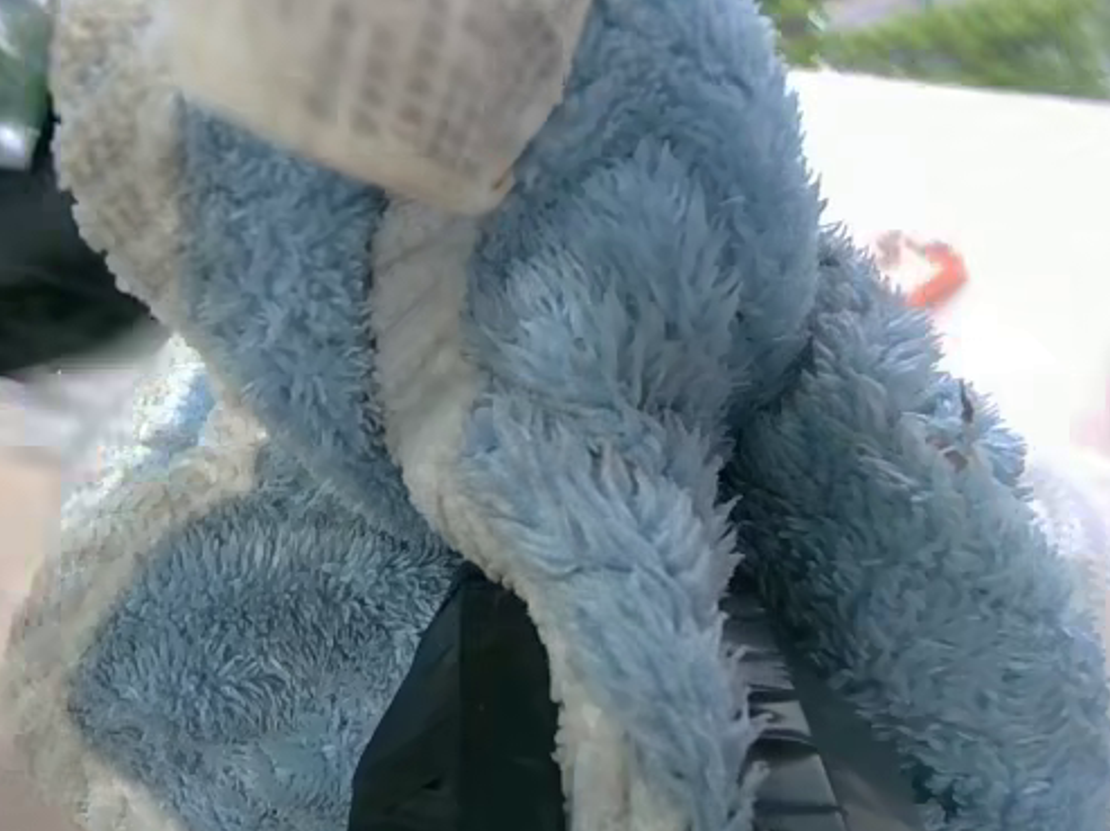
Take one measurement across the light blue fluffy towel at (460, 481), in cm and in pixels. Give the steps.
Actual size ≈ 10.7 cm
Opposite edges: (82, 481), (1025, 481)
Apparent size = 1025 - 82 = 943 px
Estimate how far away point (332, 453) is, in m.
0.071
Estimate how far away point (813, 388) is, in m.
0.073
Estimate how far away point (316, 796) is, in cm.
9.5
